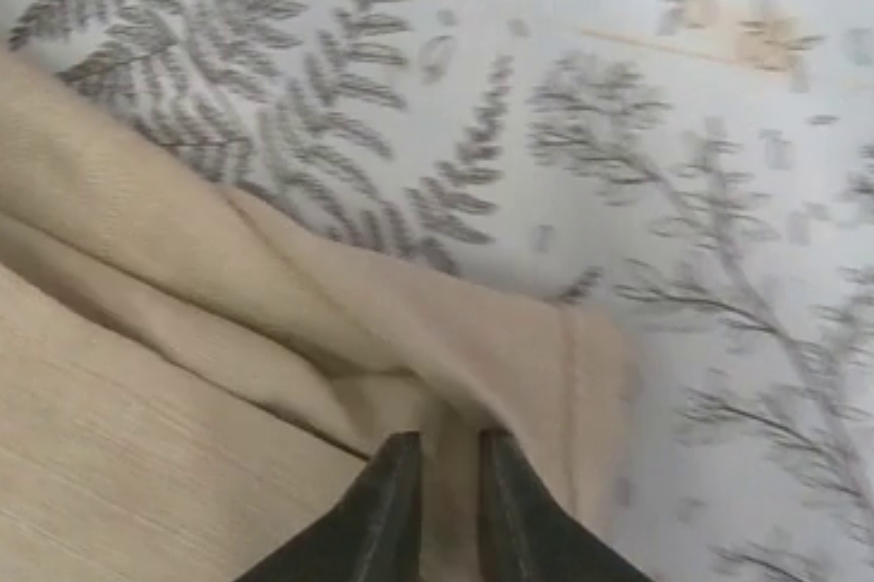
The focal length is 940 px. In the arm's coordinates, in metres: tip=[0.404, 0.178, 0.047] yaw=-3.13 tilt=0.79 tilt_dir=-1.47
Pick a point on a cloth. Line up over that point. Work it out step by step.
Cloth: at (65, 348)
Spot straight below the gripper: (461, 428)
Error right in the picture ≈ -0.072 m
Error up in the picture ≈ 0.015 m
Picture right, in the arm's axes = (cos(yaw), sin(yaw)) = (cos(-3.13), sin(-3.13)) = (-1.000, -0.012)
Picture up, in the arm's axes = (-sin(yaw), cos(yaw)) = (0.012, -1.000)
Move = error right * picture right + error up * picture up = -0.072 * (-1.000, -0.012) + 0.015 * (0.012, -1.000) = (0.072, -0.014) m
New position = tip + move = (0.404, 0.178) + (0.072, -0.014) = (0.476, 0.164) m
Length of the move = sqrt(0.072^2 + (-0.014)^2) = 0.073 m
Lined up before moving (within 0.02 m)? 0.073 >= 0.02, so no
